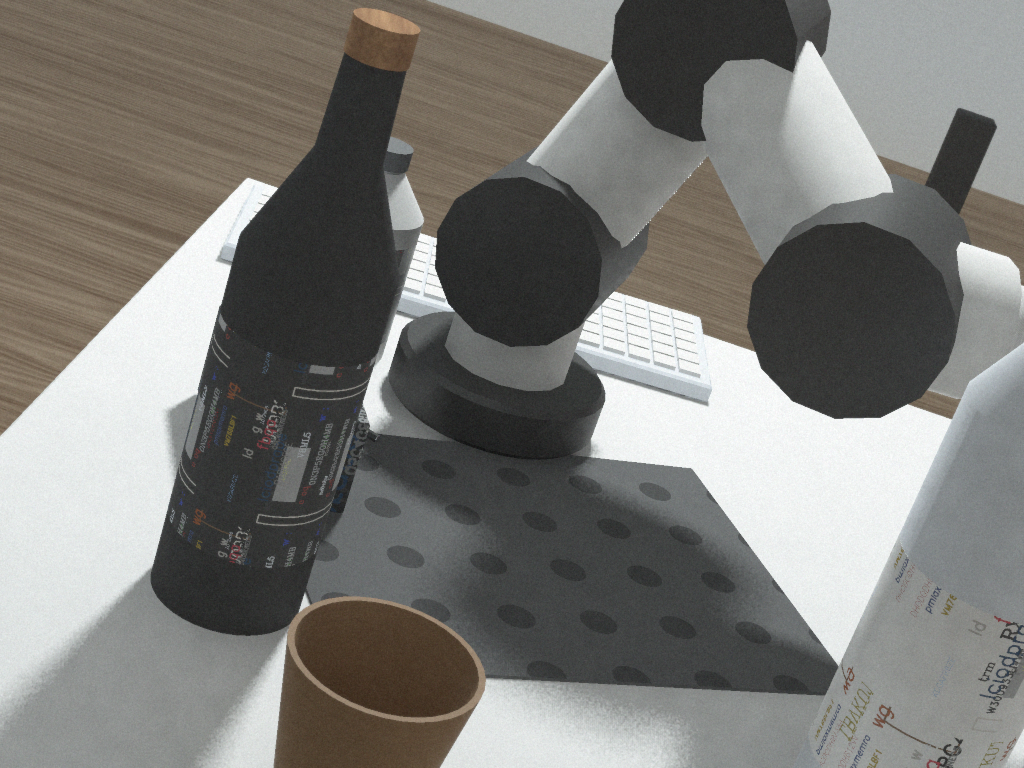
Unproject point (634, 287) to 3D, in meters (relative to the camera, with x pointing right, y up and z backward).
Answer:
(0.257, 0.203, -3.858)

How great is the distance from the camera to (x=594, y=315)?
53.20 inches

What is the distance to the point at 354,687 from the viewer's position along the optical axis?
2.660ft

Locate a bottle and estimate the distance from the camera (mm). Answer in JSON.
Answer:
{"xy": [290, 360], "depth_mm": 824}

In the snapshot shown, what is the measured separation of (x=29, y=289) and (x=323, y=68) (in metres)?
1.72

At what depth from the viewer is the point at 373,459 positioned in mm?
1083

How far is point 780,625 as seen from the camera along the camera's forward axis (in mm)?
1054

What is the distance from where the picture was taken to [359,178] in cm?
81.0

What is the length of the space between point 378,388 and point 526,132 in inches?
137.58

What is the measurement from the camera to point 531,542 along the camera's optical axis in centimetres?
105.2

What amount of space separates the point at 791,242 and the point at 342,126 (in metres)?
0.26

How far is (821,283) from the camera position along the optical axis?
36.74 inches

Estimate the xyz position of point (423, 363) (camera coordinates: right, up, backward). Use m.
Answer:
(-0.055, 0.013, -1.139)

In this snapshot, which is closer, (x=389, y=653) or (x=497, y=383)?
(x=389, y=653)

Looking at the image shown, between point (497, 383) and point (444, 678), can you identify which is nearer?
point (444, 678)

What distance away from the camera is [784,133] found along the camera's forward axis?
990 mm

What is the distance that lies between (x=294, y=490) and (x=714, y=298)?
314.5 cm

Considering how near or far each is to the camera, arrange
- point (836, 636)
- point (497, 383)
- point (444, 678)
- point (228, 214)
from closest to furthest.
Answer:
point (444, 678) < point (836, 636) < point (497, 383) < point (228, 214)
